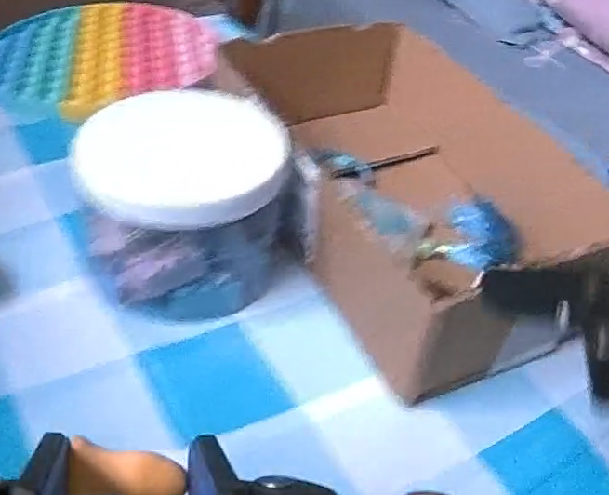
### Depth order question: does the point at column 260, row 155 come after the point at column 579, row 44 going away from the camera?
A: Yes
B: No
B

### Between the point at column 536, row 153 and the point at column 326, row 42, how far is it?
A: 3.8 inches
B: 2.4 inches
C: 6.1 inches
C

### Compared to the point at column 153, row 398, how much farther from the lens is the point at column 326, row 42?
A: 9.8 inches
B: 16.6 inches
C: 27.9 inches
D: 5.8 inches
D

### So how far is the point at column 153, row 398 from the point at column 260, row 155?
A: 3.1 inches
B: 6.9 inches
C: 2.1 inches
D: 4.6 inches
D

### What is the direct line distance between the point at column 417, row 117 and the point at column 585, row 69?
A: 23.6 inches
B: 12.8 inches
C: 43.7 inches
D: 80.8 inches
A

### I wonder if the point at column 536, row 153 is further away from the camera than the point at column 417, row 117.
A: No
B: Yes
A

